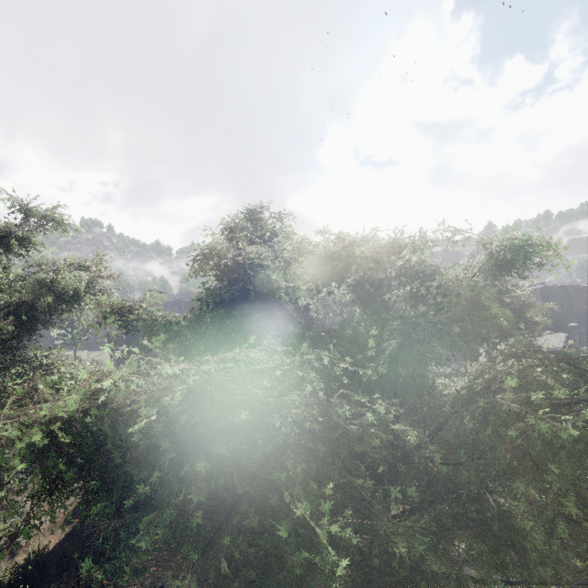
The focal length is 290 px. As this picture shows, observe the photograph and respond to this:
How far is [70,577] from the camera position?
6.91 m

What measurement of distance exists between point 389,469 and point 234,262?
3664 mm

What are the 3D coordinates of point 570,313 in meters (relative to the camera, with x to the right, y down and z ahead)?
(27.20, 1.95, 28.97)

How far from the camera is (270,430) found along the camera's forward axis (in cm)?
235

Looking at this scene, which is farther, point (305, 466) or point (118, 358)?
point (118, 358)

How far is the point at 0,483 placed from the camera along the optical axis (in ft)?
19.8

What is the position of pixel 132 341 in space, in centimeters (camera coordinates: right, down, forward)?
(-897, 263, 1636)

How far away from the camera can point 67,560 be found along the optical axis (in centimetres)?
727

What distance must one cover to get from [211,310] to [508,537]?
4.28 metres

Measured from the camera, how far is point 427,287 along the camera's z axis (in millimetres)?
4199

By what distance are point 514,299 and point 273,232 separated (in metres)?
12.9

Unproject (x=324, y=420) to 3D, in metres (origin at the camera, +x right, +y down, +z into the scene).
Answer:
(0.25, 1.03, 2.39)

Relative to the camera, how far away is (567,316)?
95.6ft

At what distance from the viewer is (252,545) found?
1669mm

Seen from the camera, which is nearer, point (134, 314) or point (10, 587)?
point (134, 314)

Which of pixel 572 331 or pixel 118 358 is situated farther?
pixel 572 331

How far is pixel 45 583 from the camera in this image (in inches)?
270

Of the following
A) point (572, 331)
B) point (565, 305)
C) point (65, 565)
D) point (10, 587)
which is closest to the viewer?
point (10, 587)

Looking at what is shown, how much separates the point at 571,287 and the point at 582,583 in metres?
35.3

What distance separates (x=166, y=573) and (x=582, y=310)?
38995 millimetres

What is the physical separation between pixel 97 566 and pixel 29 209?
7616 mm

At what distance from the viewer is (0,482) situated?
6.02 m

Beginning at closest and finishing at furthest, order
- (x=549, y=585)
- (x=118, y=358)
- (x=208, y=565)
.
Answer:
(x=208, y=565) < (x=549, y=585) < (x=118, y=358)
